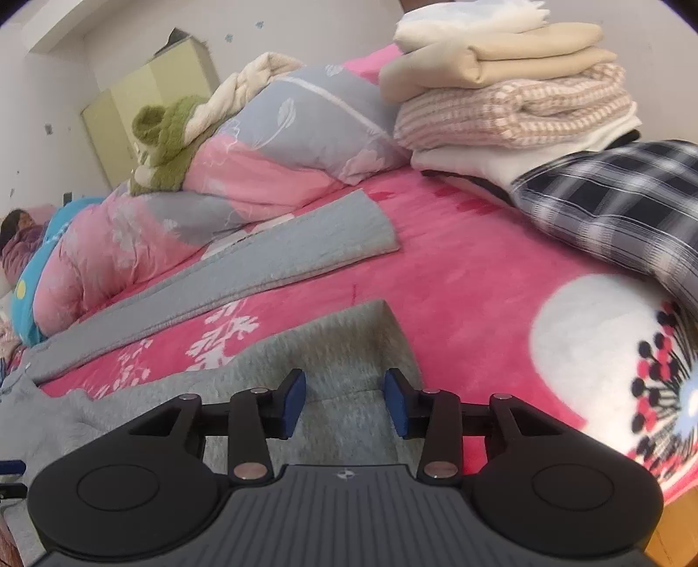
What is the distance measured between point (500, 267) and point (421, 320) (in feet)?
0.255

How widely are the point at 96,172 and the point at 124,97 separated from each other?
623 millimetres

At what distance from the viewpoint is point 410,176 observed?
21.01 inches

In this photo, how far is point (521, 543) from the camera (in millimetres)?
35

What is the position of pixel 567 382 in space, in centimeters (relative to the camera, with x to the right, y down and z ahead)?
(10.7, 4.0, 12.8)

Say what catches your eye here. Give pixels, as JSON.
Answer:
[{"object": "cuff", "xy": [362, 336]}, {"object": "plaid garment", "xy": [620, 205]}]

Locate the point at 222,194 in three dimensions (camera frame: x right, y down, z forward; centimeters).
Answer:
(-23.0, -19.4, 55.5)

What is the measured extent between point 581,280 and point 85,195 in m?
2.595

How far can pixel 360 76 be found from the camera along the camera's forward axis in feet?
1.664

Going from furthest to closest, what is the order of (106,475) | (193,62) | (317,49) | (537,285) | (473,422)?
(317,49) > (193,62) > (537,285) > (473,422) > (106,475)

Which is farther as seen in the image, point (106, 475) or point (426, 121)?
point (426, 121)

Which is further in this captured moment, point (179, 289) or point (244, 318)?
point (179, 289)

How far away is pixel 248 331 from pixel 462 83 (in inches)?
11.26

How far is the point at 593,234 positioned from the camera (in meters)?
0.164

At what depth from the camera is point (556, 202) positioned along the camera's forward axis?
0.202 metres

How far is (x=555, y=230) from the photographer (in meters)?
0.202

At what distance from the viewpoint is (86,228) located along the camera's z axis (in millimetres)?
562

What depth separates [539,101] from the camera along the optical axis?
8.11 inches
